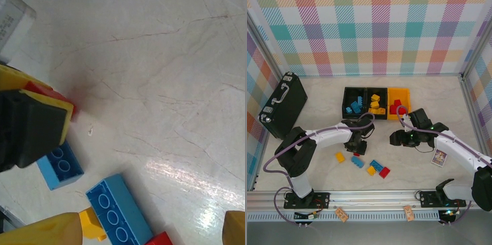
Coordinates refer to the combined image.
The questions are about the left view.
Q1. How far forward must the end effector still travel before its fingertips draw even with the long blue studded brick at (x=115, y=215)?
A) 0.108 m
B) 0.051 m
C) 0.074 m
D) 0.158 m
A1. A

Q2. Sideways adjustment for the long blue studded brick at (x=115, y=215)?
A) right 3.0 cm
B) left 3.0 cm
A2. B

